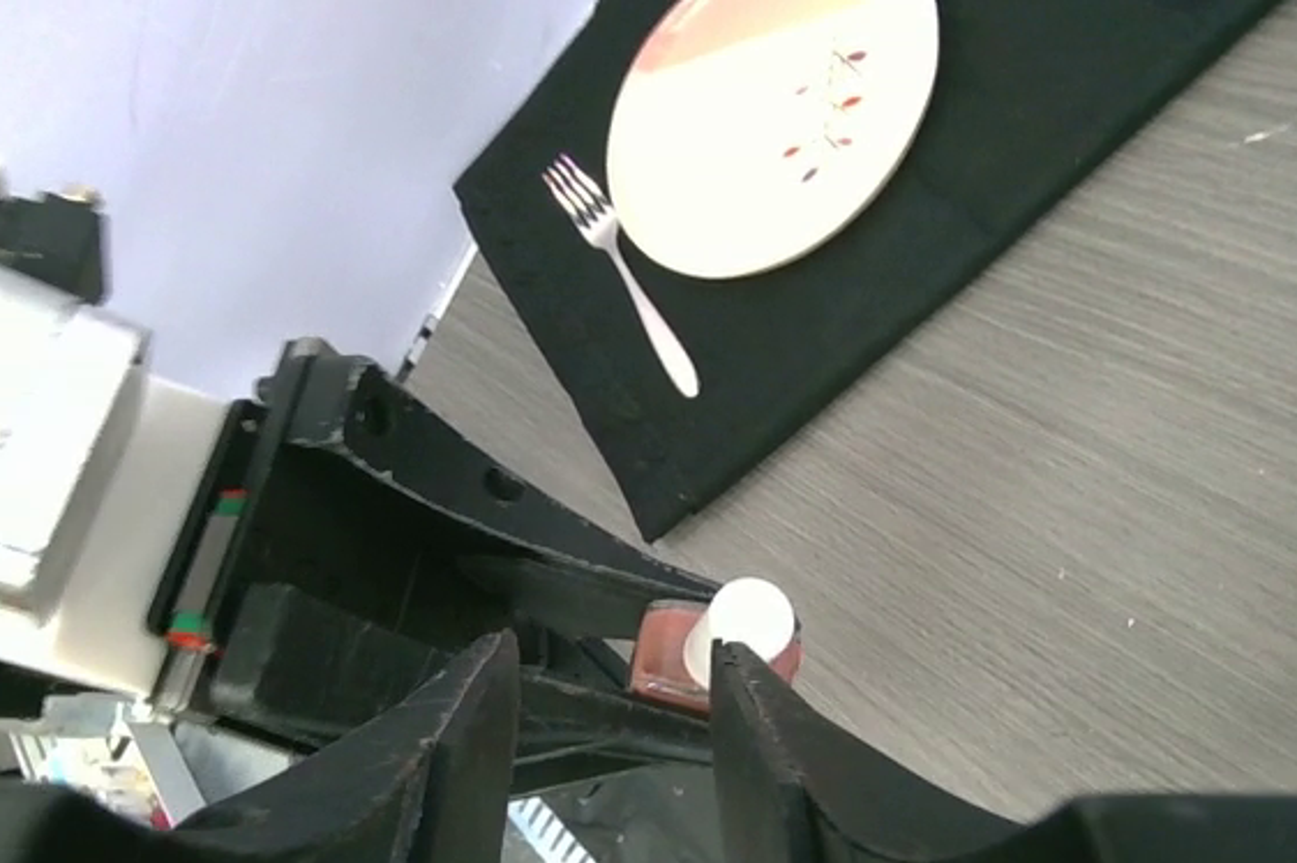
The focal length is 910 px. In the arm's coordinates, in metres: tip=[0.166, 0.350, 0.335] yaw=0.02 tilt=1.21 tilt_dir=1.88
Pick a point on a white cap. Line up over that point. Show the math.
White cap: pixel (751, 612)
Going straight down, the gripper lands at: (1044, 734)
Gap right in the picture ≈ 0.014 m (measured parallel to the ground, though from here the point appears left of the landing spot)
Gap up in the picture ≈ 0.010 m
Picture right, in the arm's axes = (cos(yaw), sin(yaw)) = (cos(0.02), sin(0.02)) = (1.000, 0.020)
Picture up, in the arm's axes = (-sin(yaw), cos(yaw)) = (-0.020, 1.000)
Move = gap right × picture right + gap up × picture up = 0.014 × (1.000, 0.020) + 0.010 × (-0.020, 1.000) = (0.014, 0.010) m
New position = tip + move = (0.166, 0.350) + (0.014, 0.010) = (0.180, 0.360) m
Length of the move = √(0.014² + 0.010²) = 0.017 m
Lined up before the move (within 0.02 m)? 0.017 < 0.02, so yes
